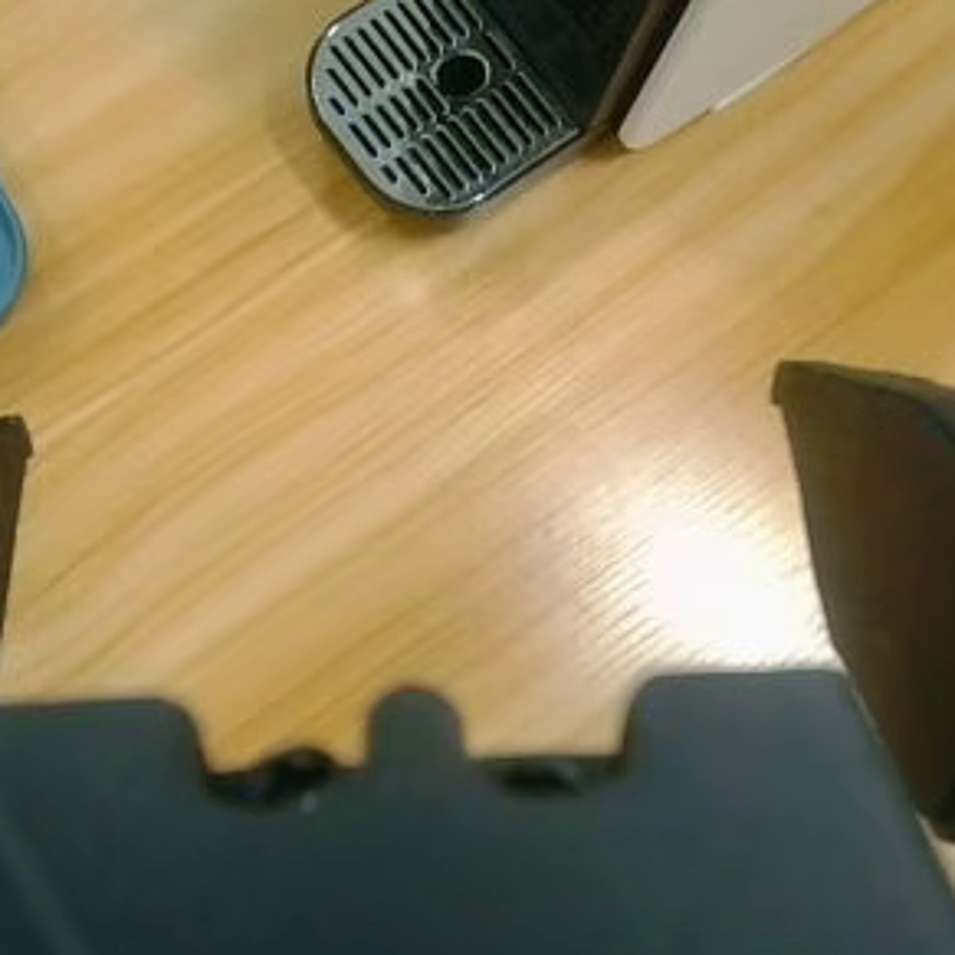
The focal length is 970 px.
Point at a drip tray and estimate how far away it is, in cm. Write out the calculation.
Position in the image: (424, 93)
Endpoints: (366, 5), (494, 191)
Size in pixels = √((494 − 366)² + (191 − 5)²) = 226 px
True size ≈ 8.2 cm
Distance = focal length × true size ÷ size in pixels = 970 × 8.2 ÷ 226 = 35.2 cm
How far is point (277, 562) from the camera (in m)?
0.331
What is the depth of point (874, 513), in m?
0.098
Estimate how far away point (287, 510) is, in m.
0.335
